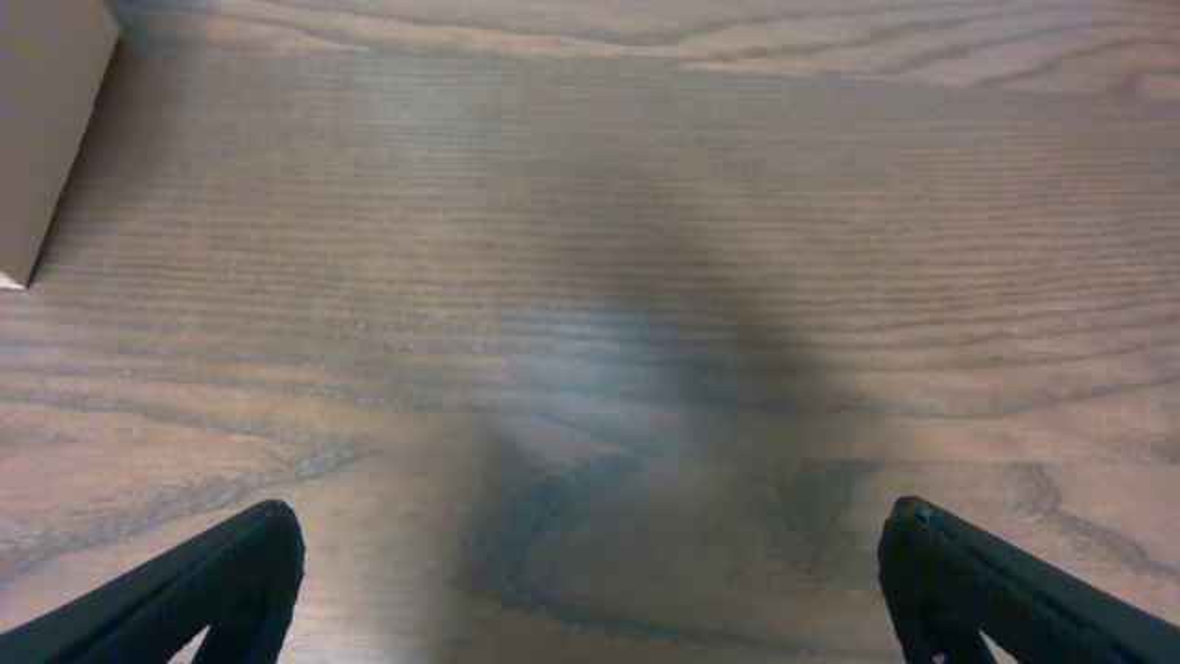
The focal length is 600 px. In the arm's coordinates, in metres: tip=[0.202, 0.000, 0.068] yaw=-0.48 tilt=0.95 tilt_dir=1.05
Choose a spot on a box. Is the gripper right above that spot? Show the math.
Box: pixel (59, 34)
Going straight down, the gripper lands at: (565, 600)
Gap right in the picture ≈ -0.195 m
Gap up in the picture ≈ 0.187 m
Picture right, in the arm's axes = (cos(yaw), sin(yaw)) = (cos(-0.48), sin(-0.48)) = (0.887, -0.462)
Picture up, in the arm's axes = (-sin(yaw), cos(yaw)) = (0.462, 0.887)
Move = gap right · picture right + gap up · picture up = -0.195 · (0.887, -0.462) + 0.187 · (0.462, 0.887) = (-0.087, 0.256) m
Target = tip + move = (0.202, 0.000) + (-0.087, 0.256) = (0.115, 0.256) m
Length of the move = √((-0.087)² + 0.256²) = 0.270 m
Lined up (within 0.02 m)? 0.270 ≥ 0.02, so no
